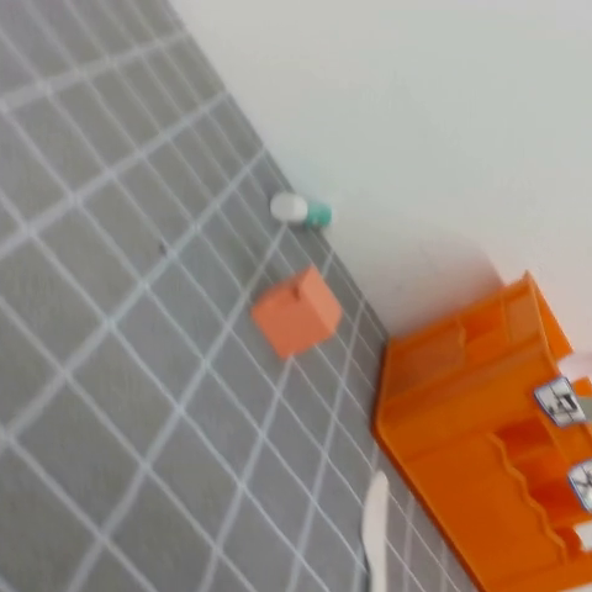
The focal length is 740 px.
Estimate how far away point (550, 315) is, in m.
0.62
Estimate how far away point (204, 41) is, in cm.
57.6
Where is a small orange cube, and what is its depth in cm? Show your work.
Position in the image: (297, 313)
Edge pixels: (263, 332), (332, 294)
Span in the image = √((332 − 263)² + (332 − 294)²) = 79 px
True span ≈ 4.9 cm
Depth = focal length × true span / span in the image = 740 × 4.9 / 79 = 45.9 cm
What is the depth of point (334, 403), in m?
0.49
